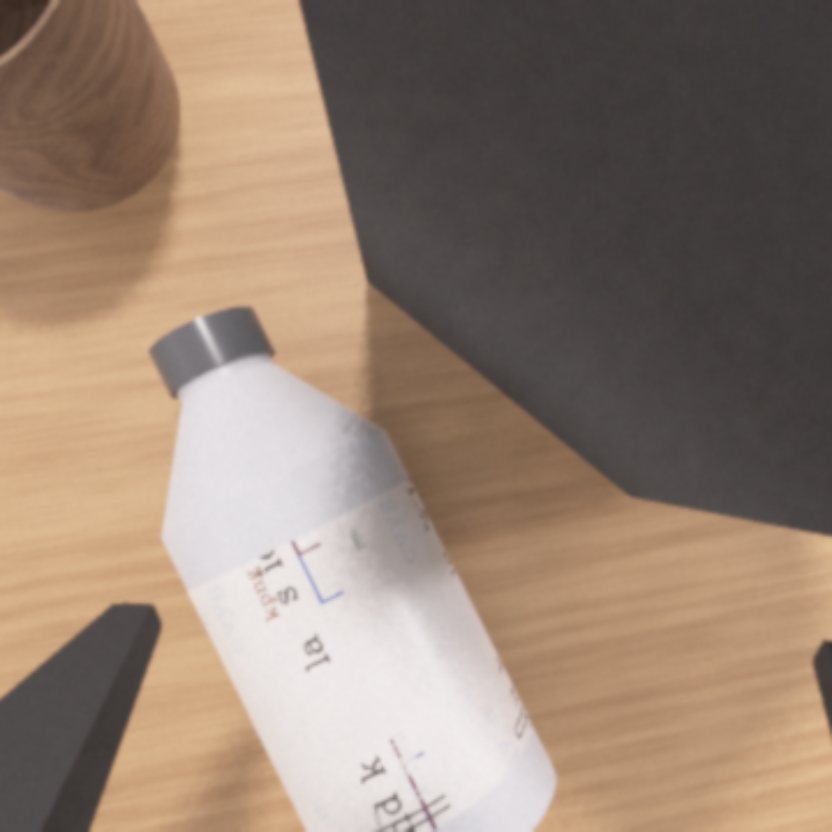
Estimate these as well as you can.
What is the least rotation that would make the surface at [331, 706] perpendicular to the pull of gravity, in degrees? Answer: 12
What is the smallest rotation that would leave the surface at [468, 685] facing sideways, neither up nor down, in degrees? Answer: 44
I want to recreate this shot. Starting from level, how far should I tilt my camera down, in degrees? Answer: 87
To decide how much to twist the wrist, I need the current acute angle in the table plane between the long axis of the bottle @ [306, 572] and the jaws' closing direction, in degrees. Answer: 61
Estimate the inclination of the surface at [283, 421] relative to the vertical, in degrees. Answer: 48
